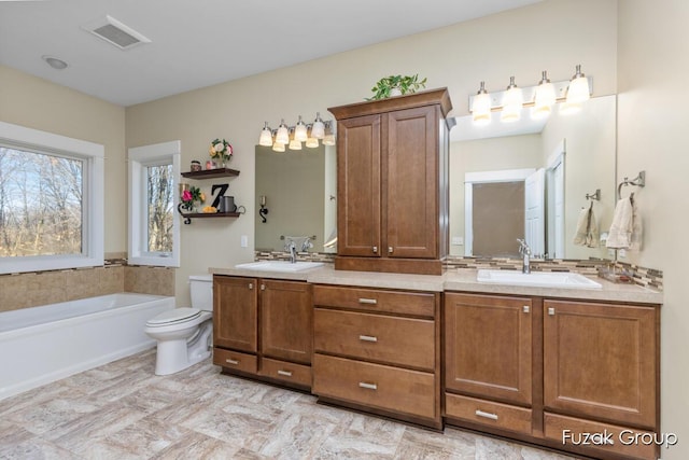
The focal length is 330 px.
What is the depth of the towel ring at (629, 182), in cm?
170.5
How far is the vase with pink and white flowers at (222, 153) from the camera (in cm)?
320.7
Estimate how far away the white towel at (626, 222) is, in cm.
168.1
